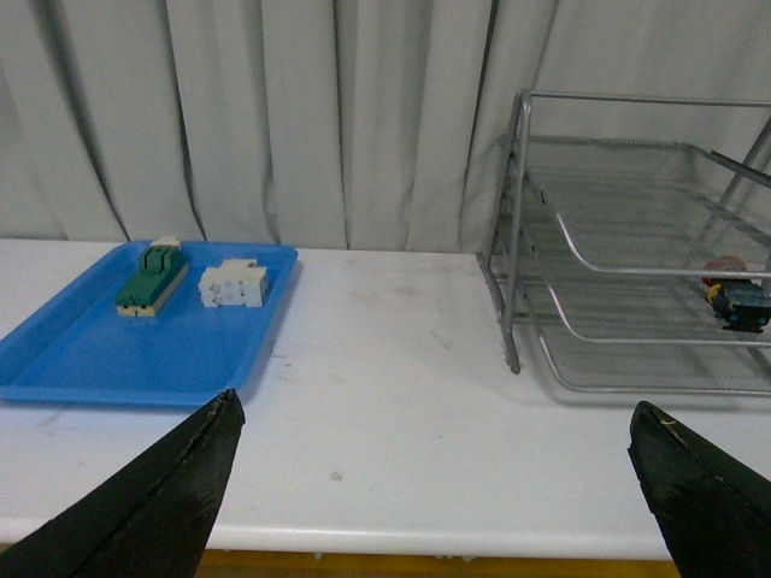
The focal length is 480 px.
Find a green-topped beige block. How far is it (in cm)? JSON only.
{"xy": [151, 281], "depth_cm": 60.7}
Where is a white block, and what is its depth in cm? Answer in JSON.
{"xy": [235, 285], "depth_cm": 59.5}
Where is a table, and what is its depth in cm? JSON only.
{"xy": [386, 399], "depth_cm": 47.6}
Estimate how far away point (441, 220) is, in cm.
71.9
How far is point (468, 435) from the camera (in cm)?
43.9
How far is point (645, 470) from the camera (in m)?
0.093
